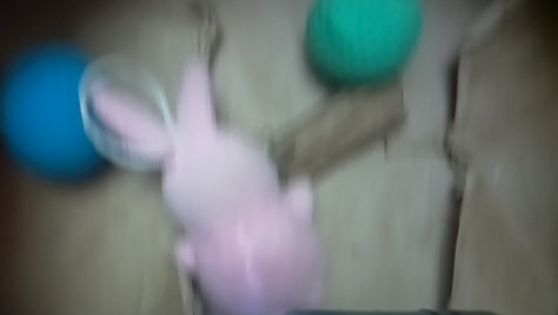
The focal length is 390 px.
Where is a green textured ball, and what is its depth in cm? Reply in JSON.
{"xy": [365, 13], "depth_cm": 12.1}
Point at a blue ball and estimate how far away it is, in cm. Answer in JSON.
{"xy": [40, 125], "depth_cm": 12.2}
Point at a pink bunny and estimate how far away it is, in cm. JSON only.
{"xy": [247, 244], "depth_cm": 12.5}
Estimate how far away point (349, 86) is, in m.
0.141
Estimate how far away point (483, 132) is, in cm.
15.1
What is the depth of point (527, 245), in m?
0.154
